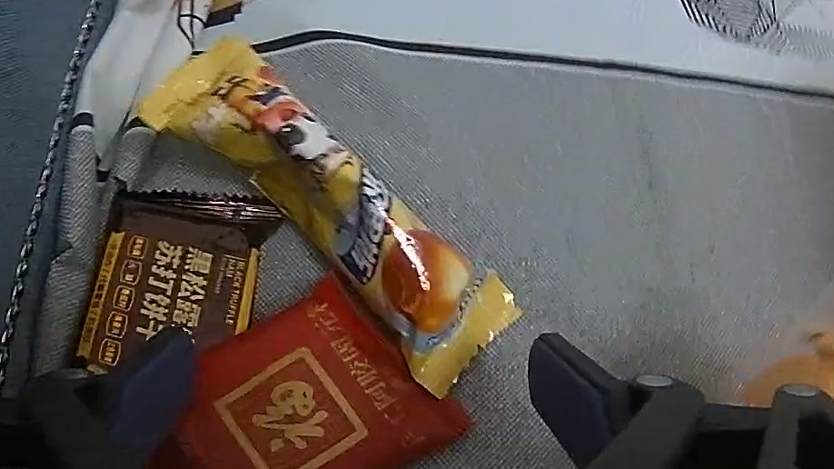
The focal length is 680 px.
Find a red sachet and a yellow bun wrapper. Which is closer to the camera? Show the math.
Red sachet: pixel (305, 408), depth ≈ 15.8 cm
Yellow bun wrapper: pixel (225, 101), depth ≈ 18.4 cm
Comparison: 15.8 < 18.4
Closer to the camera: red sachet
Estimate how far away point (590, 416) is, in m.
0.10
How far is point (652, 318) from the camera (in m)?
0.19
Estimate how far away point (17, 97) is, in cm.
16.0
